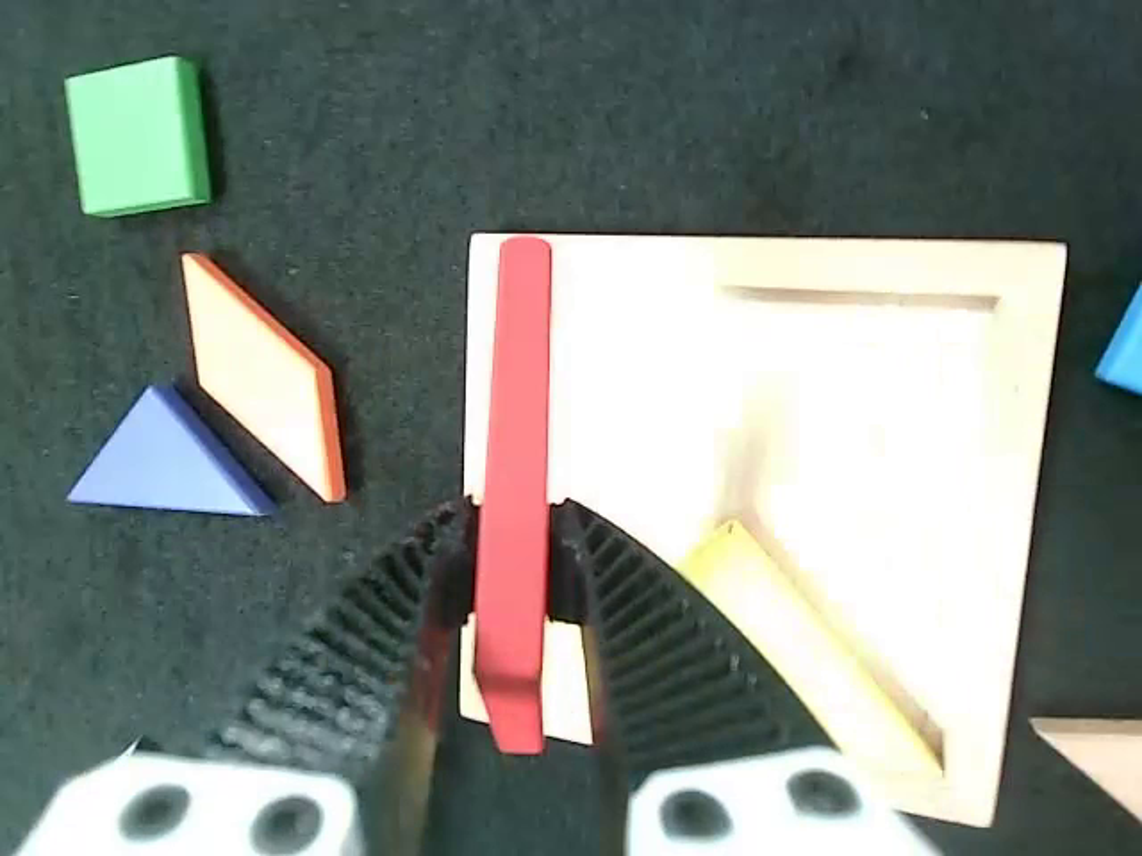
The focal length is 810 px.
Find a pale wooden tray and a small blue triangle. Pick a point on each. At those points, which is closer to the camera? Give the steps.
Pale wooden tray: at (830, 393), depth ~ 17.3 cm
Small blue triangle: at (165, 462), depth ~ 22.6 cm
Comparison: 17.3 < 22.6
Closer to the camera: pale wooden tray
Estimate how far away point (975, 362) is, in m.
0.163
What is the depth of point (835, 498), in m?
0.175
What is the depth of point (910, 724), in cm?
17.7
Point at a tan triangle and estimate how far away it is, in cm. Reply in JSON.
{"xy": [1103, 748], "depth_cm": 16.3}
